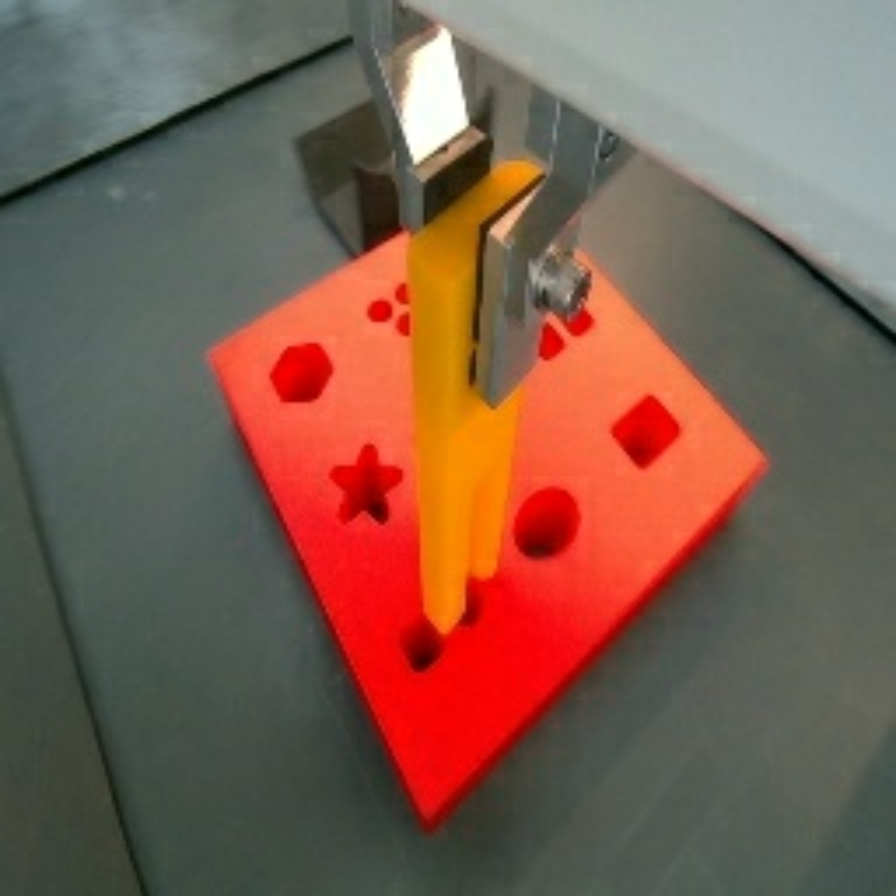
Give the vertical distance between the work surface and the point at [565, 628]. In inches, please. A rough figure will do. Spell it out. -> two inches
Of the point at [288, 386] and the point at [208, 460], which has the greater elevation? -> the point at [288, 386]
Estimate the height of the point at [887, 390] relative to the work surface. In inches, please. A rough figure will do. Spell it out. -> zero inches
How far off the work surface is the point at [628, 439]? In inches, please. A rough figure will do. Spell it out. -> one inch
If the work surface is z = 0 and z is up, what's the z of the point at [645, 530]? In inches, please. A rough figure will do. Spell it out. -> two inches
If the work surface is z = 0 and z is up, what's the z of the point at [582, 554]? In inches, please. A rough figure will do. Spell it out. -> two inches
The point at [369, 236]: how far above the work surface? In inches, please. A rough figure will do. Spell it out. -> one inch
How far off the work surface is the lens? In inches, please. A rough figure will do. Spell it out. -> twelve inches
